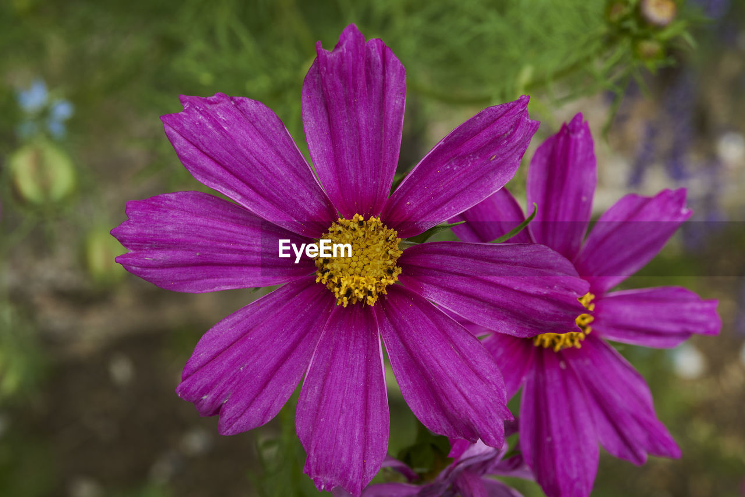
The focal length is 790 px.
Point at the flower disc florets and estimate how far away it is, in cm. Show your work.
Location: (362, 260)
Opposite edges: (342, 305), (378, 217)
Apparent size = √((378 − 342)² + (305 − 217)²) = 95 px
Real size ≈ 1.5 cm
Distance = focal length × real size ÷ apparent size = 790 × 1.5 ÷ 95 = 12.5 cm
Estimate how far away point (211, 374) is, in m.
0.114
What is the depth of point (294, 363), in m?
0.118
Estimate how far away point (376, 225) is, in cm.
12.3
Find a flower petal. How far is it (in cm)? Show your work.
Location: (205, 244)
Opposite edges: (112, 231), (312, 262)
Apparent size = √((312 − 112)² + (262 − 231)²) = 202 px
Real size ≈ 2.9 cm
Distance = focal length × real size ÷ apparent size = 790 × 2.9 ÷ 202 = 11.3 cm
